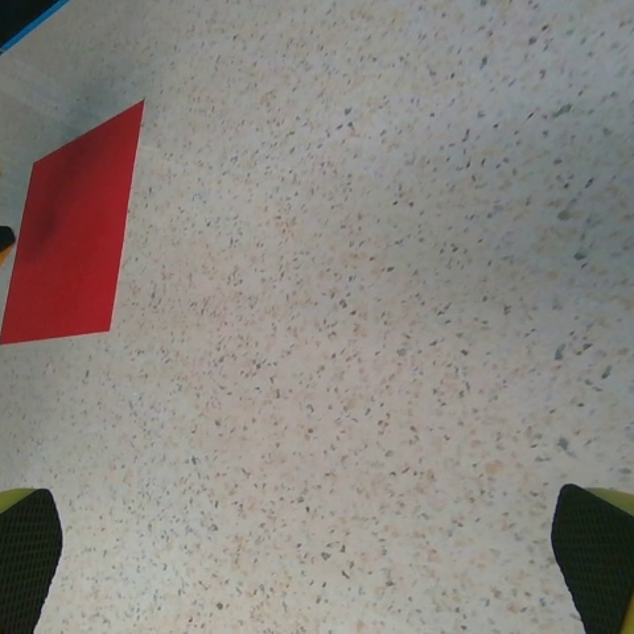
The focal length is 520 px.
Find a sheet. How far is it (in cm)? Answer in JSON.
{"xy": [73, 238], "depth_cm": 43.8}
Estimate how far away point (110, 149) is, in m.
0.429
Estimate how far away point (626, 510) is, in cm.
7.7
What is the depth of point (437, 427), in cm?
20.7
